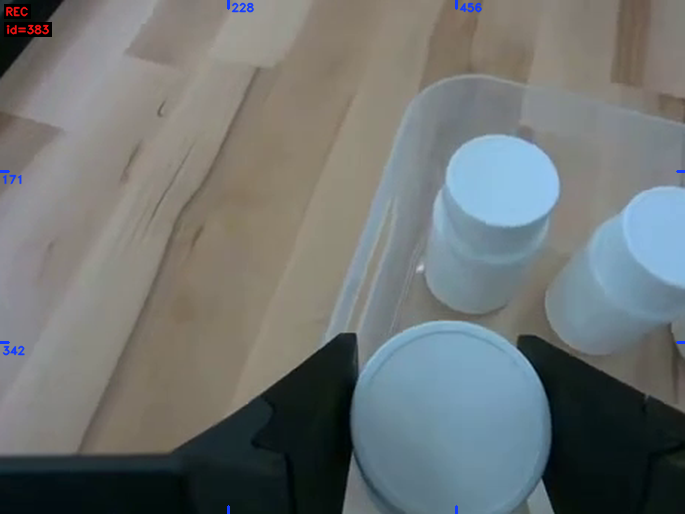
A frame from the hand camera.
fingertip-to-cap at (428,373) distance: 2 centimetres
